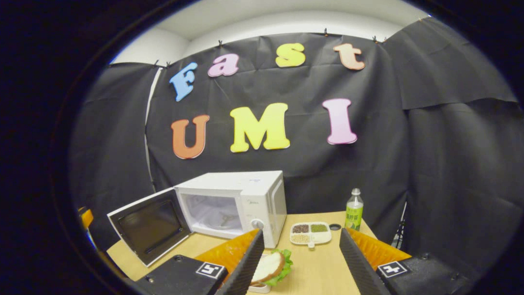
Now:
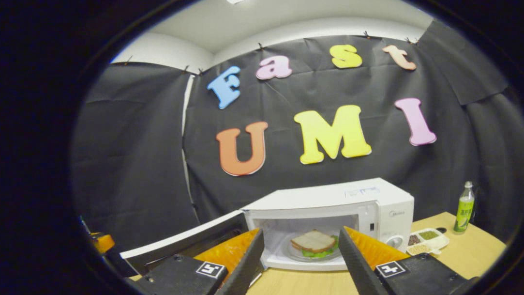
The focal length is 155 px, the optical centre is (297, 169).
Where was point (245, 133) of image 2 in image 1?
[192, 124]
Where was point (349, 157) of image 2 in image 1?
[269, 149]
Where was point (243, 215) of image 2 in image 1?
[174, 190]
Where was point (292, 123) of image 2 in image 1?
[228, 117]
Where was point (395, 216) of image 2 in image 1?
[251, 204]
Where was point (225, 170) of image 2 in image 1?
[175, 154]
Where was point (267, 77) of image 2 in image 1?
[216, 74]
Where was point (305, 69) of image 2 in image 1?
[249, 68]
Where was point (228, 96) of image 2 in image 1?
[184, 90]
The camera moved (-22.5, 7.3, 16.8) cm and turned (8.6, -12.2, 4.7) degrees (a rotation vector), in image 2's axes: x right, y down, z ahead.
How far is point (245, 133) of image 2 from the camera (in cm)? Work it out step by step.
In image 1: (192, 124)
Lens distortion: too large to triangulate
Depth by eye ~ 76.8 cm
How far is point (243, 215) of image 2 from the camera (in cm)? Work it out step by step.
In image 1: (174, 190)
Lens distortion: too large to triangulate
Depth by eye ~ 38.9 cm
